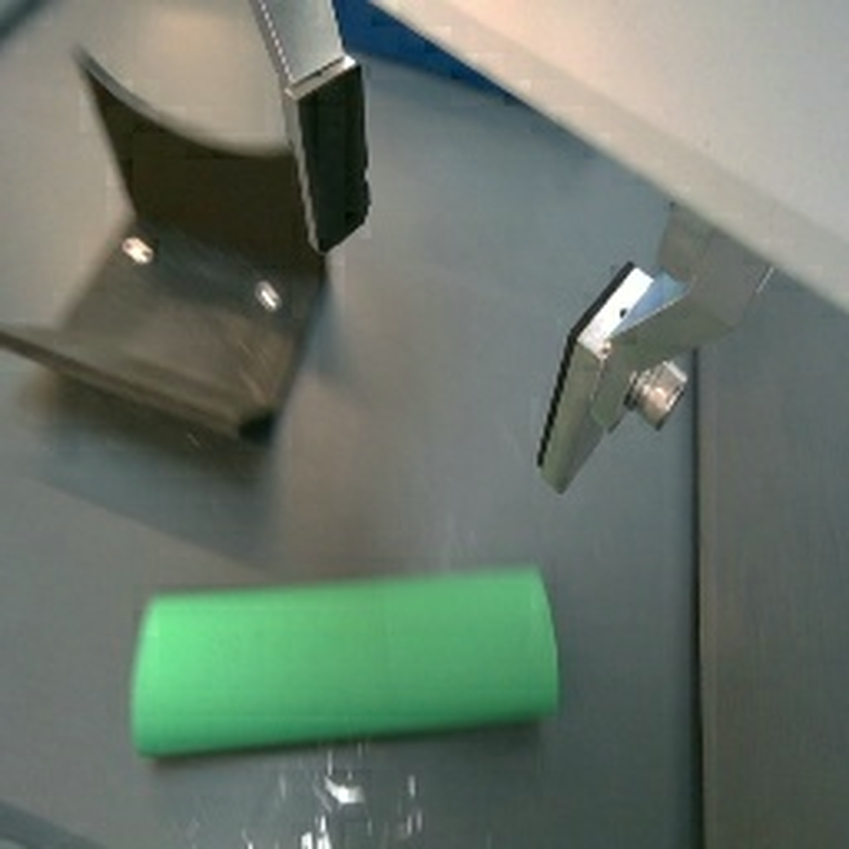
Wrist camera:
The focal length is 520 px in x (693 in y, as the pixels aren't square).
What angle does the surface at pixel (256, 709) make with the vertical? 57 deg
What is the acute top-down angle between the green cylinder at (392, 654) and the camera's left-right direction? 5 deg
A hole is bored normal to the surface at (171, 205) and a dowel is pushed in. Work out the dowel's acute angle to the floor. 2 deg
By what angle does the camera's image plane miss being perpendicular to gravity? 33 deg
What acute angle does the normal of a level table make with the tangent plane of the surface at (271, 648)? 85 deg
